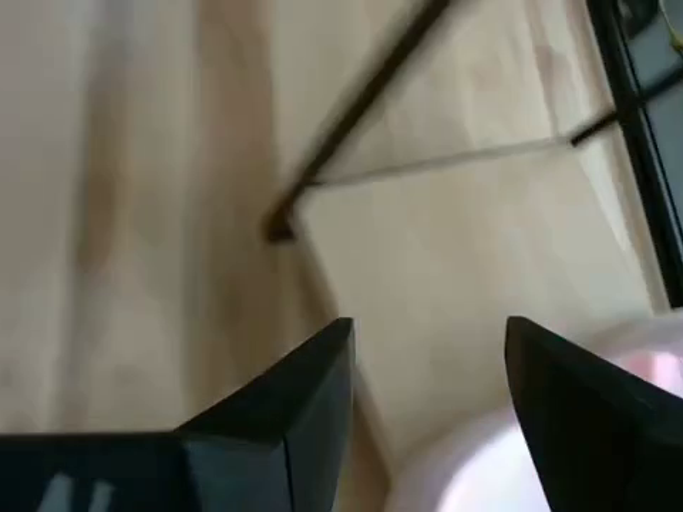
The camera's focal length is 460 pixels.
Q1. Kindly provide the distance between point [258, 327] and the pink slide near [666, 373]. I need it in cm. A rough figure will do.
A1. 20 cm

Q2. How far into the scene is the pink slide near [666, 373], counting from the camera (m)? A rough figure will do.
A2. 0.21 m

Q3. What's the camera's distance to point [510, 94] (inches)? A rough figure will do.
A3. 13 in

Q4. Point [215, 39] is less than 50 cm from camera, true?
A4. yes

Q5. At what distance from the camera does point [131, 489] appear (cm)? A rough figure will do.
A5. 4 cm

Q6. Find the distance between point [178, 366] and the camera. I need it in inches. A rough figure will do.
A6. 8 in

